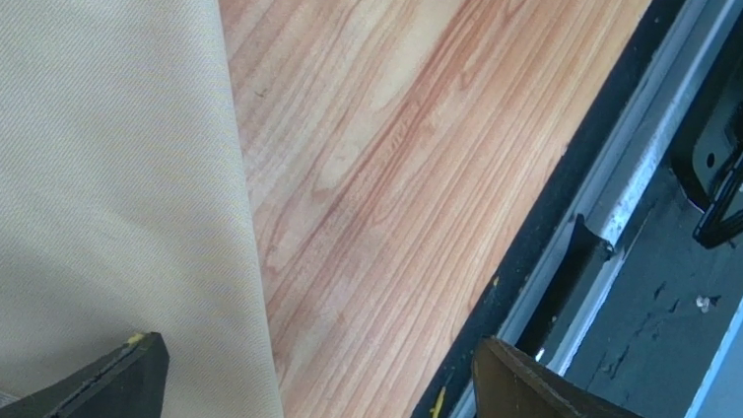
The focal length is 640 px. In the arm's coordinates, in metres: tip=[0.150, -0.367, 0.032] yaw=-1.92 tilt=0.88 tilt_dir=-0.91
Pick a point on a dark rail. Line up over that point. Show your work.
Dark rail: pixel (598, 285)
Going straight down, the gripper lands at: (264, 332)
Gap right in the image ≈ 0.148 m
Gap up in the image ≈ 0.000 m
Image right, in the arm's axes = (cos(yaw), sin(yaw)) = (cos(-1.92), sin(-1.92)) = (-0.342, -0.940)
Image up, in the arm's axes = (-sin(yaw), cos(yaw)) = (0.940, -0.342)
Move = gap right × image right + gap up × image up = 0.148 × (-0.342, -0.940) + 0.000 × (0.940, -0.342) = (-0.051, -0.139) m
Target = tip + move = (0.150, -0.367) + (-0.051, -0.139) = (0.099, -0.506) m
Length of the move = √((-0.051)² + (-0.139)²) = 0.148 m
Lined up already (within 0.02 m)? 0.148 ≥ 0.02, so no
